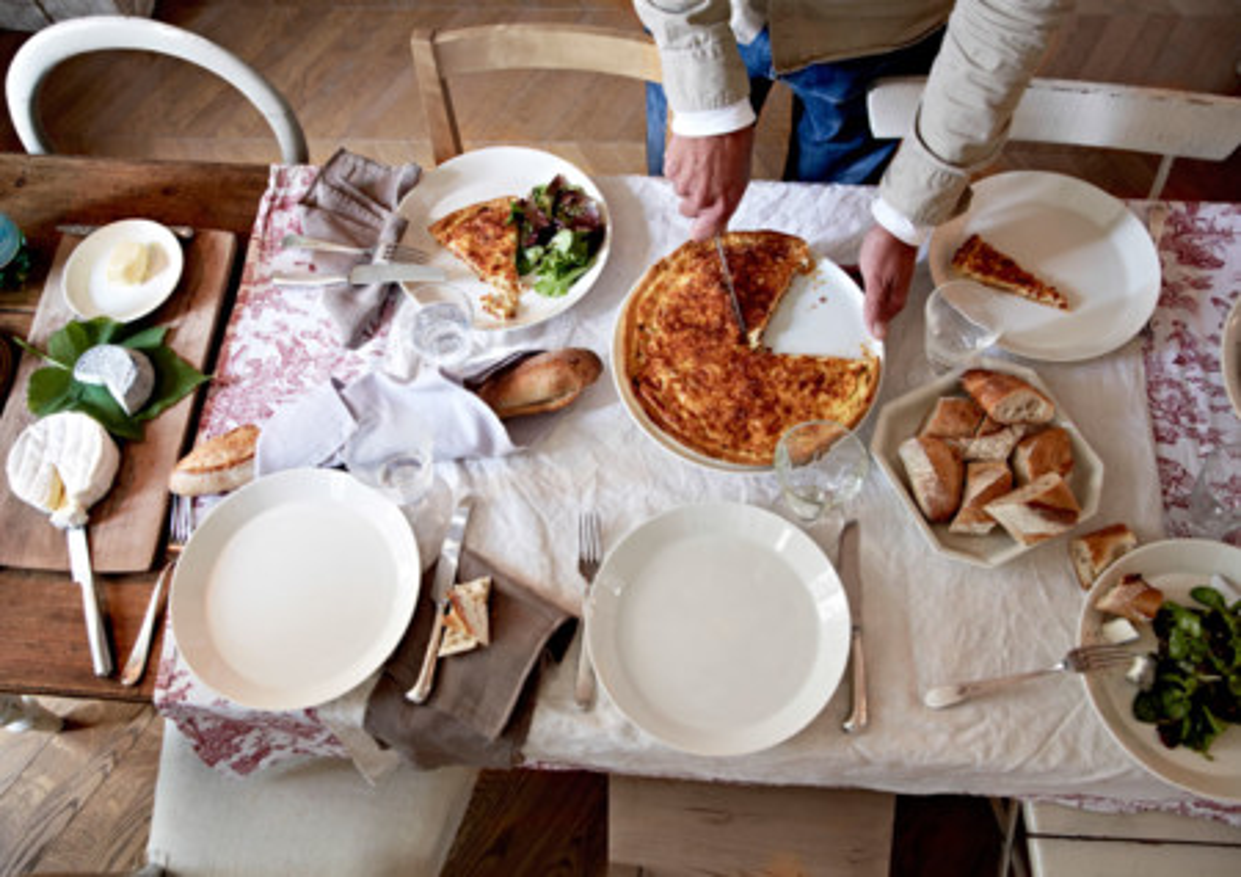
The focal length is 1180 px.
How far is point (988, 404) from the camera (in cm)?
118.3
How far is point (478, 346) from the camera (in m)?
1.311
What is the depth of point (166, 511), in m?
1.227
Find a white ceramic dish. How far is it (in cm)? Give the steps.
Location: (787, 332)
Edge pixels: (630, 415), (864, 299)
Size in pixels = sqrt((864 - 630)^2 + (415 - 299)^2) = 261 px
True size ≈ 28.6 cm
Distance = focal length * true size / size in pixels = 1180 * 28.6 / 261 = 129.3 cm
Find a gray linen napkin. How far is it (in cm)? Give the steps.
Location: (470, 679)
Edge pixels: (401, 751), (547, 602)
Size in pixels = sqrt((547 - 401)^2 + (751 - 602)^2) = 209 px
True size ≈ 19.8 cm
Distance = focal length * true size / size in pixels = 1180 * 19.8 / 209 = 111.8 cm
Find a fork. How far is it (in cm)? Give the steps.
Location: (1063, 666)
Edge pixels: (922, 699), (1132, 652)
Size in pixels = sqrt((1132 - 922)^2 + (699 - 652)^2) = 215 px
True size ≈ 19.9 cm
Distance = focal length * true size / size in pixels = 1180 * 19.9 / 215 = 109.2 cm
